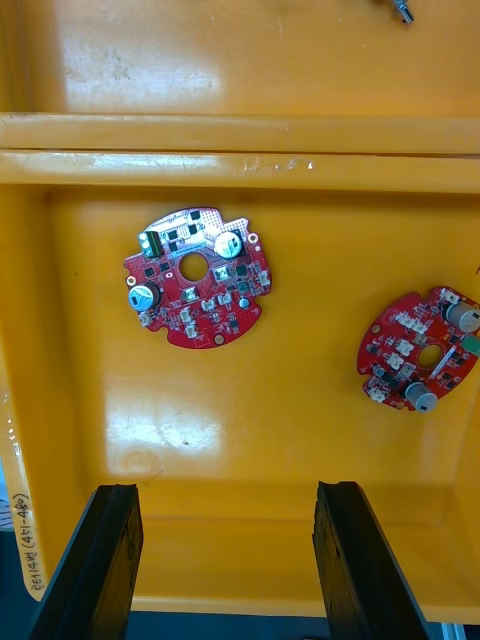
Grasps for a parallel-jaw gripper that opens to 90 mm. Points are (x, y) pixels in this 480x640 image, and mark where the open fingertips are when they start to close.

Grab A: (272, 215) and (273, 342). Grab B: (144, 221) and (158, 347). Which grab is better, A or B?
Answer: B

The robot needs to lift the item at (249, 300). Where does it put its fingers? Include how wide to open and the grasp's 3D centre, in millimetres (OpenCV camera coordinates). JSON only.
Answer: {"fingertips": [[122, 272], [232, 347]], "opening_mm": 90, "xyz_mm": [-35, 1, 266]}

